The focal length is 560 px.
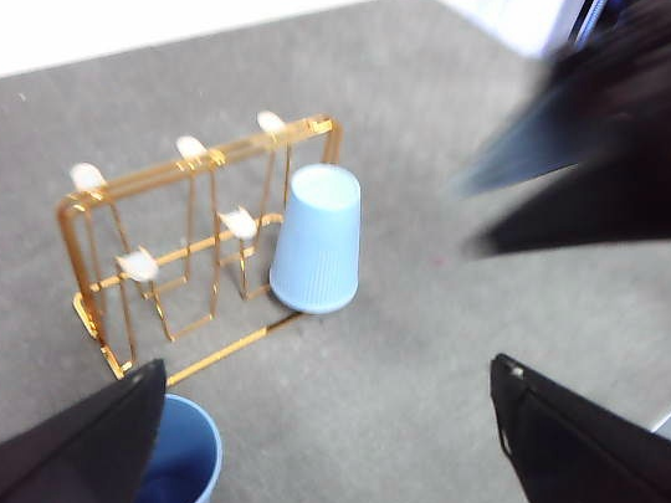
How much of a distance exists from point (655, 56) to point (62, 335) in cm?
49.7

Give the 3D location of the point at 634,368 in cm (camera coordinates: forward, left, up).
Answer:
(56.4, -29.6, -11.6)

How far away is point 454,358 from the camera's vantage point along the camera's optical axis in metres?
0.544

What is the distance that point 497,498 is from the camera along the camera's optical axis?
1.496 ft

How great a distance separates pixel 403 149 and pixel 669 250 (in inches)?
13.65

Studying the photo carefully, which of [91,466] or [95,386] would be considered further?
[95,386]

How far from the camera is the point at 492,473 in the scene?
1.541ft

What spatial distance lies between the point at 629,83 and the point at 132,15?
0.776 metres

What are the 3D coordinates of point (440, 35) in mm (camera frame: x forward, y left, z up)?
(990, -182, 375)

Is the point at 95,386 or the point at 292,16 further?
the point at 292,16

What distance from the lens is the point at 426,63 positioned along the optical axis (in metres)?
0.917

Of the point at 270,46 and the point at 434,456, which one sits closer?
the point at 434,456

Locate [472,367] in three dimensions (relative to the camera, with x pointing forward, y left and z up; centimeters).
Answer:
(54.0, -13.1, -11.1)

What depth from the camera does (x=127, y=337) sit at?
1.682 feet

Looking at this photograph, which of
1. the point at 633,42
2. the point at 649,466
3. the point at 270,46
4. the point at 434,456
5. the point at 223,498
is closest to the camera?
the point at 649,466

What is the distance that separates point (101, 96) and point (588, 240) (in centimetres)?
72.4

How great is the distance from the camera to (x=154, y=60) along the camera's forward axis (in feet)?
2.695

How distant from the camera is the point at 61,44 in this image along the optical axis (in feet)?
2.491

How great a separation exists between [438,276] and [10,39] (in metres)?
0.609

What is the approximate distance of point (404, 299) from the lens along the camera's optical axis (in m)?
0.584

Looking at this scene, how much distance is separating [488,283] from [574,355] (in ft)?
0.364

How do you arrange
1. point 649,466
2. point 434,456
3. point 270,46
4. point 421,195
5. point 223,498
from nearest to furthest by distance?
point 649,466 → point 223,498 → point 434,456 → point 421,195 → point 270,46

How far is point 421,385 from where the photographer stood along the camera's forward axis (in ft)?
1.702
